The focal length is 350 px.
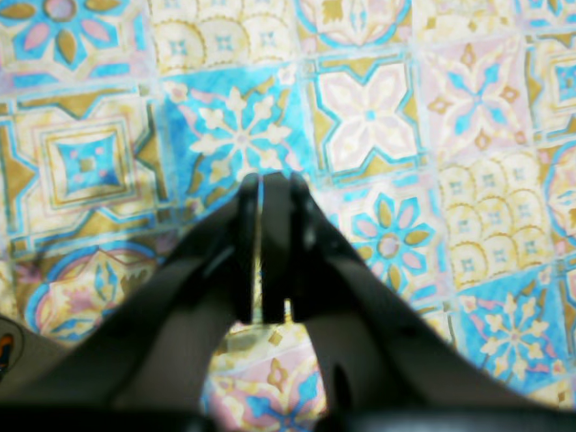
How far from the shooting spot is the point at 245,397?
0.213 m

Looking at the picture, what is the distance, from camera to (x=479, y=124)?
0.876 feet

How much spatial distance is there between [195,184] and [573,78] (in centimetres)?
31.4

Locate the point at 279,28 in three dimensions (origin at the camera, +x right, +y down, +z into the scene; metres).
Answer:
(-0.006, -0.122, 0.231)

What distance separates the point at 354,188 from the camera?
0.789ft

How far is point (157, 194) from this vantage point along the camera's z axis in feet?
0.678

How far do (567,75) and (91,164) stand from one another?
14.23 inches

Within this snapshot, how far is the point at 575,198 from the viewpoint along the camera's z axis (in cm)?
29.0

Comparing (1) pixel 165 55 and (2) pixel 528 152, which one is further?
(2) pixel 528 152

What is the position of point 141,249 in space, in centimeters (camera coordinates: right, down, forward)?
(-8.6, 2.0, 20.3)

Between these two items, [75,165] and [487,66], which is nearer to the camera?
[75,165]

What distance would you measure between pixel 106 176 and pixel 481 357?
0.924ft

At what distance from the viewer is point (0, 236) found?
0.184 meters

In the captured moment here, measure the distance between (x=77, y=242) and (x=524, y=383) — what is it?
32.5 centimetres

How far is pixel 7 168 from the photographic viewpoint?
0.187m

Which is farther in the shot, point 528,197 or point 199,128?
point 528,197

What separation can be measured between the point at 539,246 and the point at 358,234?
0.152m

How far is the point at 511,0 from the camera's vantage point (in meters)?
0.281

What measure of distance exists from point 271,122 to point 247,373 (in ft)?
0.514

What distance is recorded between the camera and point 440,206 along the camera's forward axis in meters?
0.257

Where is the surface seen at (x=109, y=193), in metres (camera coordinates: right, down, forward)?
(-0.103, -0.013, 0.200)
